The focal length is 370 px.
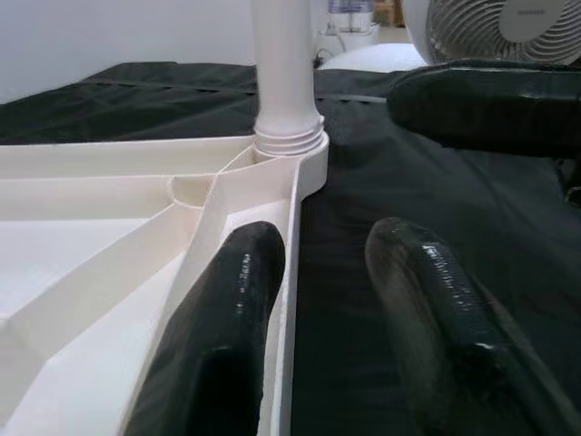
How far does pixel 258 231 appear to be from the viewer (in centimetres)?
9.1

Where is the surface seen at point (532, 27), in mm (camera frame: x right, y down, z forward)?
(304, -241, 462)

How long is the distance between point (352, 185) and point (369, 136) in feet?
0.279

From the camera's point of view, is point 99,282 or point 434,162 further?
point 434,162

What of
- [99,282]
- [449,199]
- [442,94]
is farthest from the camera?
[449,199]

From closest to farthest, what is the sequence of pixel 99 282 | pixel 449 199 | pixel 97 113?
pixel 99 282
pixel 449 199
pixel 97 113

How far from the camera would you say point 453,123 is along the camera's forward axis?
0.138 meters

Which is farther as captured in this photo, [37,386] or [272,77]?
[272,77]

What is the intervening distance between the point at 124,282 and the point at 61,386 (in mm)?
56

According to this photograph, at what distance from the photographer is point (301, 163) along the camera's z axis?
0.834 feet

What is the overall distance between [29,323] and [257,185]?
0.478 ft

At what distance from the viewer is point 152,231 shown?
21.0 cm

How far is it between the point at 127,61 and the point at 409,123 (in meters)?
0.582

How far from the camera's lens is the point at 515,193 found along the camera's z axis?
0.815 ft

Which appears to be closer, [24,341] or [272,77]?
[24,341]

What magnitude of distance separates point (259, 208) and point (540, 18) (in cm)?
45.8

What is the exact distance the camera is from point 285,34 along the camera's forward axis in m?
0.224

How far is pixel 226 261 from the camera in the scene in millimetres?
75

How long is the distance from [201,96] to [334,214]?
0.917 ft

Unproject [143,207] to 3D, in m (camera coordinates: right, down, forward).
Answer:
(-0.097, -0.006, 0.238)

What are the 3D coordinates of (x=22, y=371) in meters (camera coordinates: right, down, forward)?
(-0.121, 0.069, 0.163)

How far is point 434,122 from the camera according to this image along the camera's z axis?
0.470ft

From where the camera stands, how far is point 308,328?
0.167m
